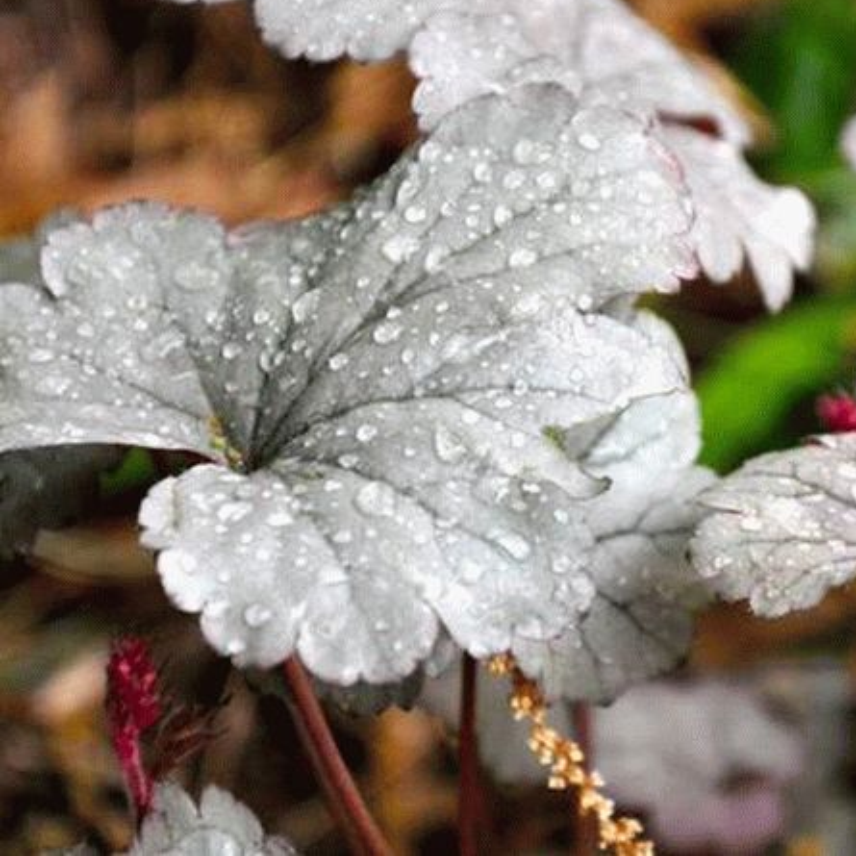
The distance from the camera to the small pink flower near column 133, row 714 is thirty-seven centimetres.
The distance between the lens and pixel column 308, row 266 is forty centimetres.
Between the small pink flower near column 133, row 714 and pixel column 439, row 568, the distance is five centimetres.
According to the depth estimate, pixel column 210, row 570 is thirty-six centimetres from the camera.
